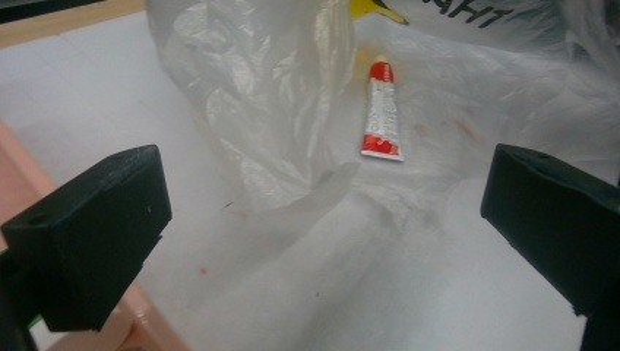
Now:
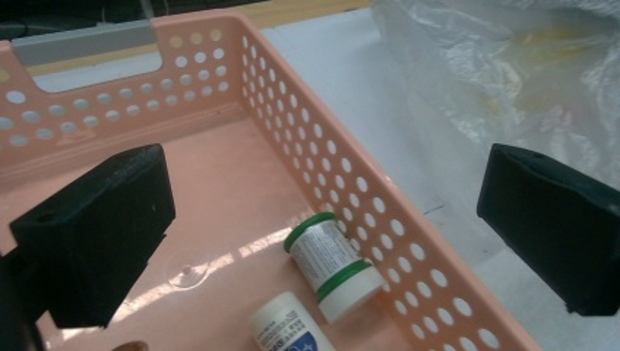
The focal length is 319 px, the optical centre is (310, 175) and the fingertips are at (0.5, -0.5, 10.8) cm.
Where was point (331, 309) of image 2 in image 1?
out of view
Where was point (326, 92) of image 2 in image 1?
[116, 95]
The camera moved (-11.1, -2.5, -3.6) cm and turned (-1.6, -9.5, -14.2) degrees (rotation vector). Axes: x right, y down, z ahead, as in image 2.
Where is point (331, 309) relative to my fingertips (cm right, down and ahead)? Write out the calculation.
In image 1: out of view, so can't triangulate
Depth by eye ≈ 16.9 cm
Right of the camera = (x - centre x) × depth / focal length = (331 - 310) × 16.9 / 319 = 1.1 cm
Down from the camera = (y - centre y) × depth / focal length = (309 - 175) × 16.9 / 319 = 7.1 cm
From the fingertips = (right, down, depth) - fingertips = (1.1, 7.1, 16.9) - (0.5, -0.5, 10.8) = (0.6, 7.6, 6.1) cm
Between the fingers? no
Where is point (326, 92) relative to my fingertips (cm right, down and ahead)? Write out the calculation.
In image 1: (116, 95)
Lens distortion: small
Without the rotation = (116, 95) rotated by (1.6, 9.5, 14.2) degrees = (205, 56)
Disparity in x = 205 - 326 = -121 px
Pixels from centre = 205 - 310 = -105 px
Depth = (focal length × move right - pixels from centre × move ahead) / disparity = (319 × (-11.1) - (-105) × (-3.6)) / (-121) = (-3540.9 - 378) / (-121) = -3918.9 / (-121) = 32.4 cm
Right of the camera = (x - centre x) × depth / focal length = (326 - 310) × 32.4 / 319 = 1.6 cm
Down from the camera = (y - centre y) × depth / focal length = (92 - 175) × 32.4 / 319 = -8.4 cm
From the fingertips = (right, down, depth) - fingertips = (1.6, -8.4, 32.4) - (0.5, -0.5, 10.8) = (1.1, -7.9, 21.6) cm
Between the fingers? no
